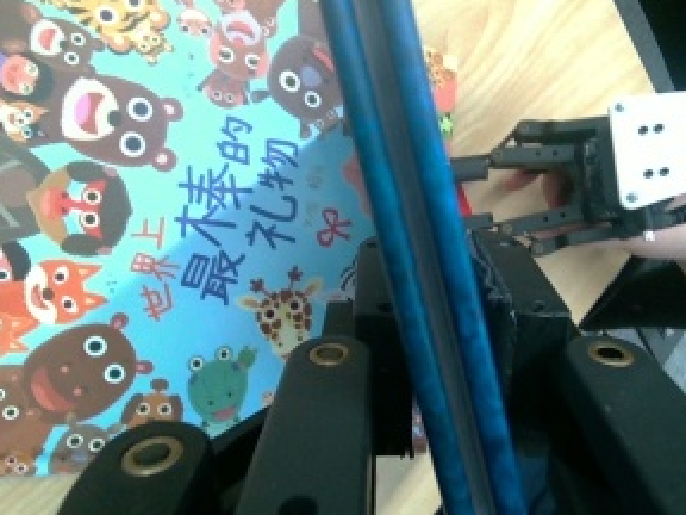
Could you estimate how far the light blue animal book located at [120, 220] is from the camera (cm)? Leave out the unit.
26.1

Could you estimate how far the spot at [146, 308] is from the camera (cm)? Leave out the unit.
26.4

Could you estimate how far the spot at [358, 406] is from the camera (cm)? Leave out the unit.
6.5

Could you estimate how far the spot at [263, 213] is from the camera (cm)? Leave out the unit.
29.1

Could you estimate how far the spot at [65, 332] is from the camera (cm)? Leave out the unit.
24.9

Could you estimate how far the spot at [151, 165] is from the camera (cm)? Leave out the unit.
26.8

